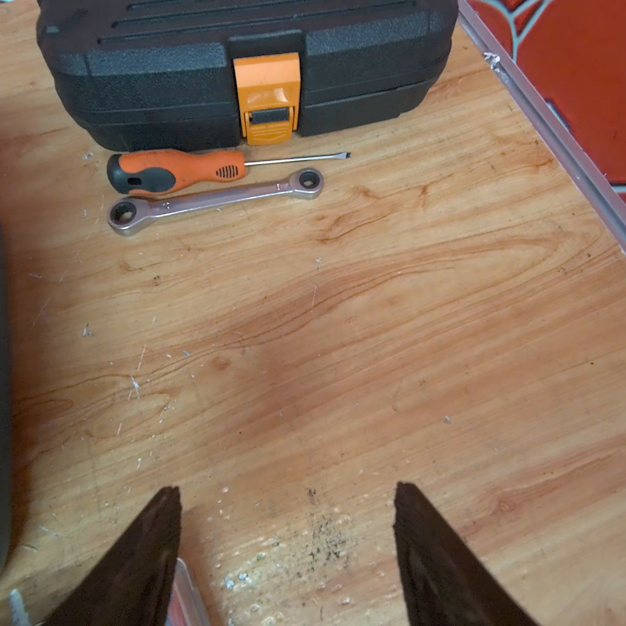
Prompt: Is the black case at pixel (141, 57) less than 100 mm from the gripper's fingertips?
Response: No

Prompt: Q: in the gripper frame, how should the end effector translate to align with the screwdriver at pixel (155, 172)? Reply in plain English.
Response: Shift 84 mm to the left and 60 mm up.

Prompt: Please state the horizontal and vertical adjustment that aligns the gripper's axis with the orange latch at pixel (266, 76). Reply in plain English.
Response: To line the gripper up with the orange latch at pixel (266, 76) in its own frame, it should move 15 mm to the left and 107 mm up.

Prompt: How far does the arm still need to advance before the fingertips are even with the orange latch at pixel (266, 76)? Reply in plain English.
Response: 167 mm ahead.

